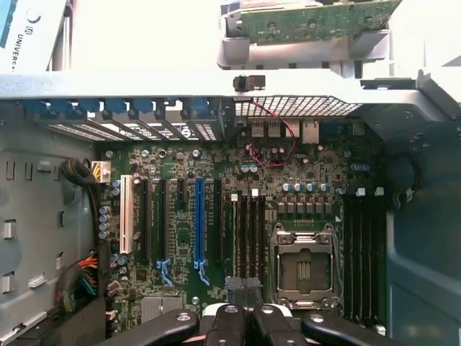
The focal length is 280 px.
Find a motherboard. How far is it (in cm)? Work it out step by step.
Position in the image: (199, 218)
Edges: (99, 234), (356, 219)
Span in the image = √((356 − 99)² + (234 − 219)²) = 257 px
True span ≈ 28.7 cm
Depth = focal length × true span / span in the image = 280 × 28.7 / 257 = 31.3 cm
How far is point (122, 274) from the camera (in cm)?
32.2
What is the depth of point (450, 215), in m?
0.223
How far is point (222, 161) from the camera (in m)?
0.324
